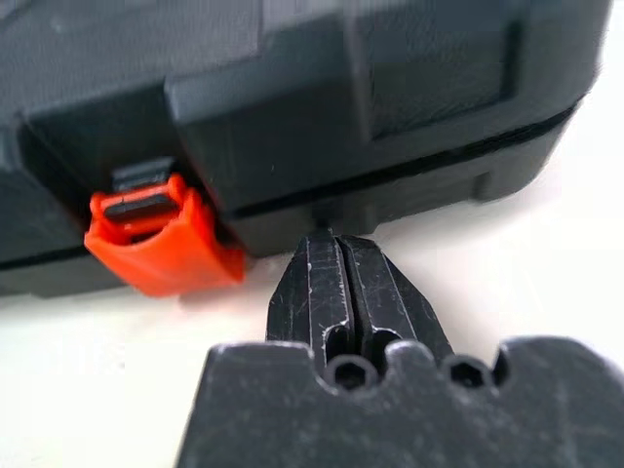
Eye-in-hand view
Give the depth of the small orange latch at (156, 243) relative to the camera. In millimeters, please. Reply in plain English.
The distance from the camera to the small orange latch at (156, 243) is 82 millimeters.
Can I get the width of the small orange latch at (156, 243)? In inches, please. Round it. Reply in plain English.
The estimated width of the small orange latch at (156, 243) is 1 inch.
